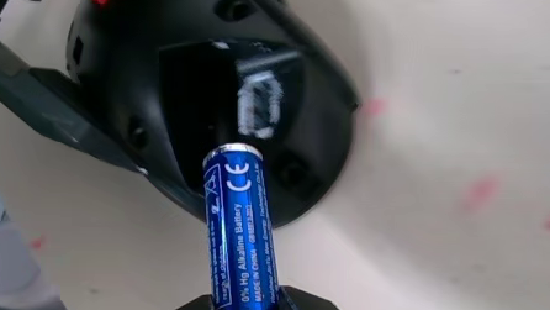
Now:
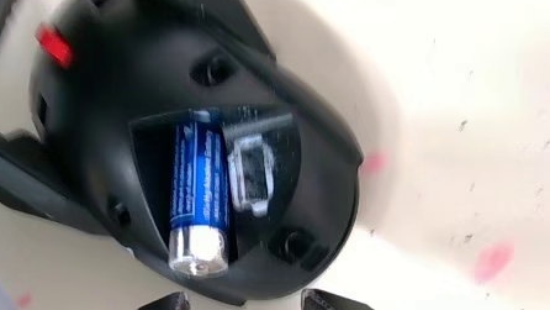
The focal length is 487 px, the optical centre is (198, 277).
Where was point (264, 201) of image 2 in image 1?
[269, 127]
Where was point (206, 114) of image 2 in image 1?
[224, 45]
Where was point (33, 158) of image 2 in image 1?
[65, 89]
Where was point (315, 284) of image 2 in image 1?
[312, 219]
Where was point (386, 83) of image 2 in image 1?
[387, 33]
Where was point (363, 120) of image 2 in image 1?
[364, 67]
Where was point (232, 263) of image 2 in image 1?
moved
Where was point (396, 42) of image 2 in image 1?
out of view
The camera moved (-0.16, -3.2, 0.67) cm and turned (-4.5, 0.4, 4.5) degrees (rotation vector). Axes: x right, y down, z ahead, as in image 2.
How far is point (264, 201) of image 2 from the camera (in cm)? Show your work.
Match in image 1: (269, 127)
Lens distortion: small
Corrected for the turn = (269, 127) rotated by (4.5, -0.4, -4.5) degrees = (254, 79)
Shift in y = 79 - 201 = -122 px
Pixels from centre = 79 - 277 = -198 px
Depth = (focal length * move down - pixels from centre * move ahead) / shift = (487 * (-3.2) - (-198) * 0.67) / (-122) = (-1558.4 - (-132.66)) / (-122) = -1425.74 / (-122) = 11.7 cm
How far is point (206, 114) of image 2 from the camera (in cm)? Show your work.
Match in image 1: (224, 45)
Lens distortion: small
Corrected for the turn = (224, 45) rotated by (4.5, -0.4, -4.5) degrees = (201, -5)
Shift in y = -5 - 114 = -119 px
Pixels from centre = -5 - 277 = -282 px
Depth = (focal length * move down - pixels from centre * move ahead) / shift = (487 * (-3.2) - (-282) * 0.67) / (-119) = (-1558.4 - (-188.94)) / (-119) = -1369.46 / (-119) = 11.5 cm
